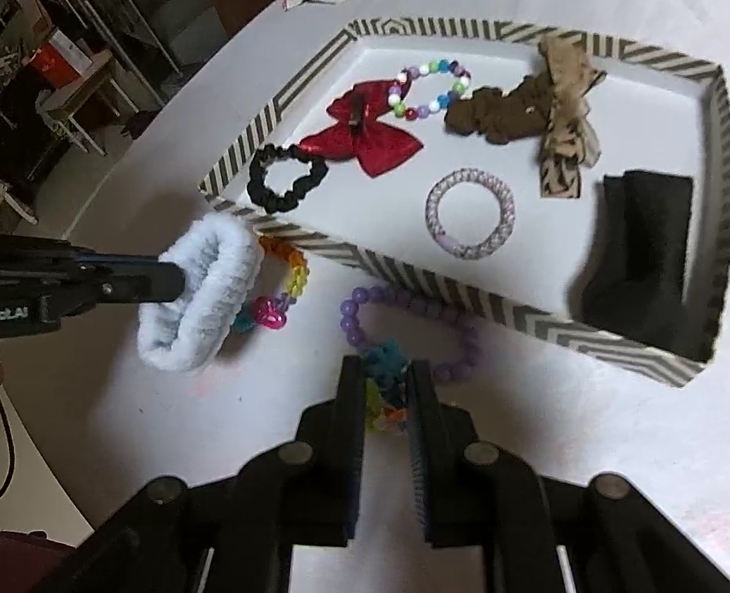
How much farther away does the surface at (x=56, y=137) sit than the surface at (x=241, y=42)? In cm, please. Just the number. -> 207.5
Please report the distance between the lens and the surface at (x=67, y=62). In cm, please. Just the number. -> 192.1
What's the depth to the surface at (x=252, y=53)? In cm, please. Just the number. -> 46.4
